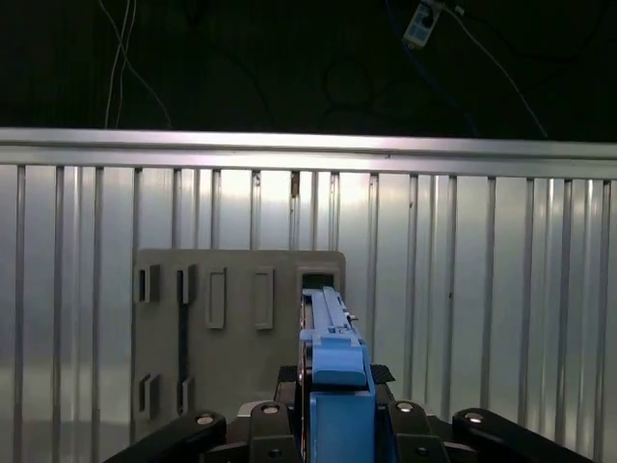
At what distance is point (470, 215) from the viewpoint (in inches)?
15.15

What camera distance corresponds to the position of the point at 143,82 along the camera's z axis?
1194 millimetres

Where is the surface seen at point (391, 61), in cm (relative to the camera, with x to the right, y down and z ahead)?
(26.6, -54.1, 118.1)

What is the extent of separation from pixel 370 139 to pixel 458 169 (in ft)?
0.305

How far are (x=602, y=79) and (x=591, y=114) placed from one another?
0.375ft

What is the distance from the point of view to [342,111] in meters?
1.184

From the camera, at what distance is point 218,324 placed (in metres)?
0.367

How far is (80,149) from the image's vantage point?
385 mm

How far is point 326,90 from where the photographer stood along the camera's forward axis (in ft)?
3.883

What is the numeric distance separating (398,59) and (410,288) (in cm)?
101.3

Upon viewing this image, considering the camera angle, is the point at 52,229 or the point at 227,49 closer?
the point at 52,229

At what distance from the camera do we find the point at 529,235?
385 millimetres

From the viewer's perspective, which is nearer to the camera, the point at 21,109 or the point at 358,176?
the point at 358,176

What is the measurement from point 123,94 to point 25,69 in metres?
0.327

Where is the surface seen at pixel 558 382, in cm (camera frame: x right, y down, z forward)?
(25.8, 15.0, 38.6)

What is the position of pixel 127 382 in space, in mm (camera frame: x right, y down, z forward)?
(-181, 149, 386)

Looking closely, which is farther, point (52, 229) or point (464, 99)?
point (464, 99)

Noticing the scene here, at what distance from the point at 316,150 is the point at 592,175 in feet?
0.918

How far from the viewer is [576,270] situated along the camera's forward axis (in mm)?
384

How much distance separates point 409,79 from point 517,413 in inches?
41.09

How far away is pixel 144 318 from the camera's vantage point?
37.8 cm
